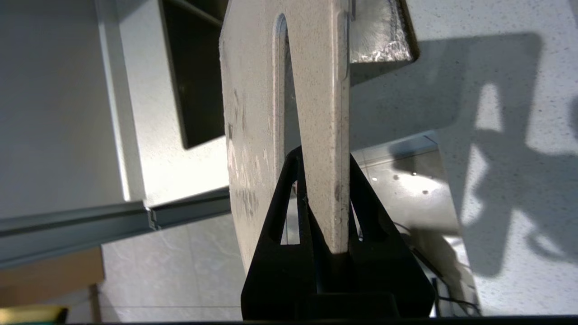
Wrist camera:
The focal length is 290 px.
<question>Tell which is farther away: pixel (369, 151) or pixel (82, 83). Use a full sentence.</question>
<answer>For pixel (369, 151) versus pixel (82, 83), the deeper object is pixel (82, 83).</answer>
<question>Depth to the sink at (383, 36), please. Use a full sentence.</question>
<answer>Along the camera's viewing axis, the sink at (383, 36) is 44 cm out.</answer>
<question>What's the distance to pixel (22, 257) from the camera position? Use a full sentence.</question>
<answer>Pixel (22, 257) is at a depth of 54 cm.</answer>
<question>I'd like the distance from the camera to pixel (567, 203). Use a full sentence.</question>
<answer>The range from the camera to pixel (567, 203) is 33 cm.</answer>
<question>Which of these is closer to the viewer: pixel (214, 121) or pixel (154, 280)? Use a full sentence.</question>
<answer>Pixel (214, 121) and pixel (154, 280) differ in depth, and the closer of them is pixel (214, 121).</answer>
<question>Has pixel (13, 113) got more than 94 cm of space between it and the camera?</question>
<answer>No</answer>
